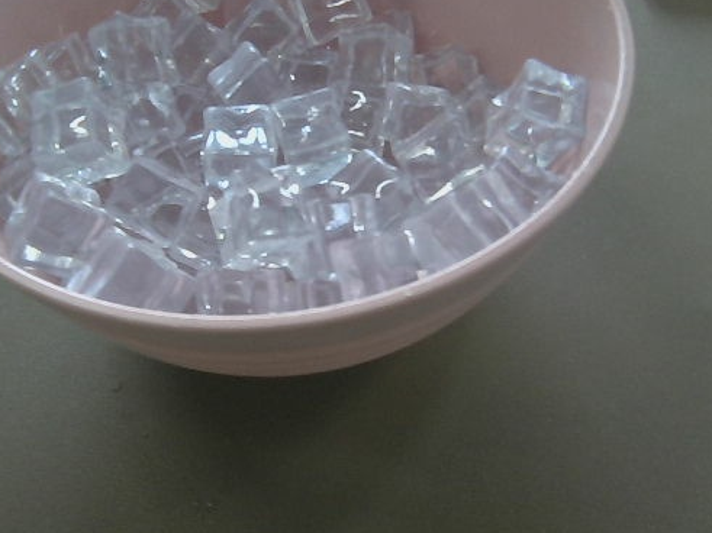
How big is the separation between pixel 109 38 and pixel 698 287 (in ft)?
0.75

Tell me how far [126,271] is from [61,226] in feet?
0.09

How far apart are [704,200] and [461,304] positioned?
155mm

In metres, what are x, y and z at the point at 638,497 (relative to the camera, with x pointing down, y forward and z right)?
(0.070, 0.212, 0.086)

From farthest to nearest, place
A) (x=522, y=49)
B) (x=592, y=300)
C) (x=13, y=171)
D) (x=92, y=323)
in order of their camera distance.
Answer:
(x=592, y=300), (x=522, y=49), (x=13, y=171), (x=92, y=323)

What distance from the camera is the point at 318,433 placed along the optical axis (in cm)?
22.3

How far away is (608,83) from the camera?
0.583ft

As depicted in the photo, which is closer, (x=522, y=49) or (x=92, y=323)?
(x=92, y=323)

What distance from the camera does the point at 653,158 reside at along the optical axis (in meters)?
0.28

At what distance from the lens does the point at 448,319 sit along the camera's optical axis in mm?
177

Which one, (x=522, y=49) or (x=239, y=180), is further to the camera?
(x=522, y=49)

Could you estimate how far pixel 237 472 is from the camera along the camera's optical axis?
0.708 feet

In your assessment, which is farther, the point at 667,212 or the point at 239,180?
the point at 667,212

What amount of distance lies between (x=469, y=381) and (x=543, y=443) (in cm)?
3.0

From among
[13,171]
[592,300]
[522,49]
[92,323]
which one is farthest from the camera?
[592,300]

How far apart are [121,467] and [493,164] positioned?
150mm

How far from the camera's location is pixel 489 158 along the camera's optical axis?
0.673ft

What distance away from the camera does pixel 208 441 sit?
8.72 inches

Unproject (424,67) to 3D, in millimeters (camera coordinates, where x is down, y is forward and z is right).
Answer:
(-74, 248, 25)

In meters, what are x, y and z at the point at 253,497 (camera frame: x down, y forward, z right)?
(0.072, 0.212, -0.032)

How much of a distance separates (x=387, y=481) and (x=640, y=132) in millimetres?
183

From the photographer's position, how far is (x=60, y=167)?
0.20 meters

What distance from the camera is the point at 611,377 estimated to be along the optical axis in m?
0.23
